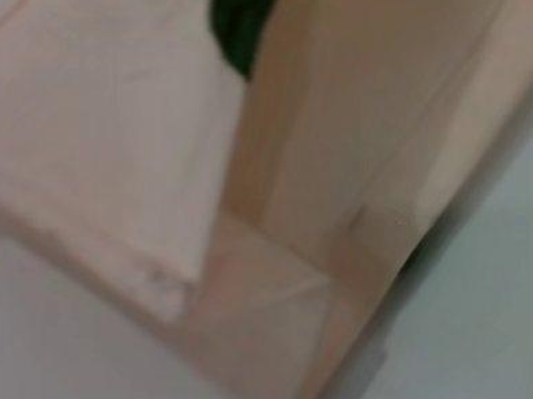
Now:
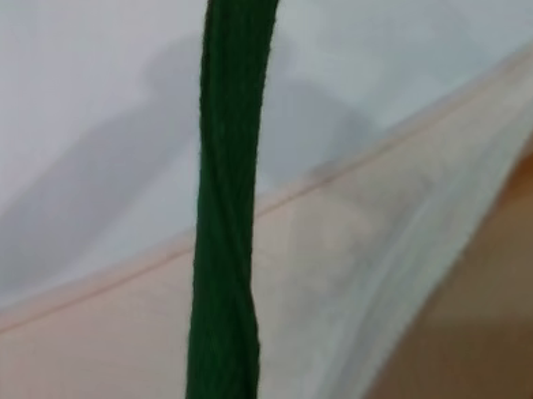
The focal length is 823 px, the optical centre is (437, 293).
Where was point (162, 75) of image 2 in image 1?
out of view
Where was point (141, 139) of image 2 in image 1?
out of view
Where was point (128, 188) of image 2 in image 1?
out of view
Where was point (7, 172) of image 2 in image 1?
out of view
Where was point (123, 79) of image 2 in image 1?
out of view
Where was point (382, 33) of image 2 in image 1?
out of view
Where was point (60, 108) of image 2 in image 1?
out of view
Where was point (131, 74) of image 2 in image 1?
out of view
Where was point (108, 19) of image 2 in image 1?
out of view
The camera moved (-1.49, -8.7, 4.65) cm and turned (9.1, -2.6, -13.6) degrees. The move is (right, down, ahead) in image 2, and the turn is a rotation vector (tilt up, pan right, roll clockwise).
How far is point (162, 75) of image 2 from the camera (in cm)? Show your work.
Same point in image 1: out of view, so can't triangulate
Depth by eye ≈ 40.3 cm
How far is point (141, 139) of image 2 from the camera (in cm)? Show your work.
Same point in image 1: out of view, so can't triangulate
Depth by eye ≈ 37.7 cm
